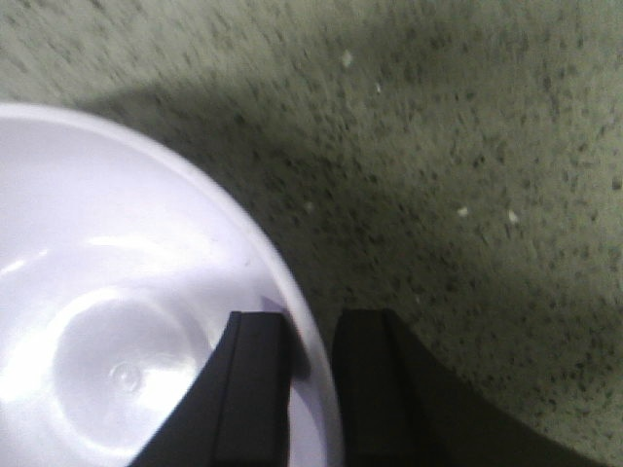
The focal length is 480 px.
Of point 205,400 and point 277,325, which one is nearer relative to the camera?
point 205,400

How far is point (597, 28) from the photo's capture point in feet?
0.46

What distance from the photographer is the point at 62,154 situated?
12.2cm

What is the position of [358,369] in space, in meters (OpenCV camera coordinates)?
(0.008, 0.027, 0.086)

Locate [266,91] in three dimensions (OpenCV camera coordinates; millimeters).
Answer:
(-14, -37, 144)

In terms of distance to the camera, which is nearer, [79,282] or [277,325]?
[277,325]

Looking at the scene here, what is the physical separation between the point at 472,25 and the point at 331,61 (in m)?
0.04

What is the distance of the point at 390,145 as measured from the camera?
0.14 metres

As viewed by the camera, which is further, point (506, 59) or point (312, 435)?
point (506, 59)

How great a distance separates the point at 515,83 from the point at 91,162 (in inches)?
4.71

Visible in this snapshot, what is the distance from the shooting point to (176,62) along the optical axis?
0.473 ft

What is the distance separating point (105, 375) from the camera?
0.15m

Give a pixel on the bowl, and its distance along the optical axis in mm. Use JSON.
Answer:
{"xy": [118, 322], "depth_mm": 153}

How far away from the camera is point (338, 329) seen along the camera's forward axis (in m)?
0.10

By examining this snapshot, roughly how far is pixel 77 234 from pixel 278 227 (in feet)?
0.20

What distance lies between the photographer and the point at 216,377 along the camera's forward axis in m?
0.08

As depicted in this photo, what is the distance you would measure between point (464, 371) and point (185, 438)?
0.324ft

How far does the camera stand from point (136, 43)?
0.475 feet
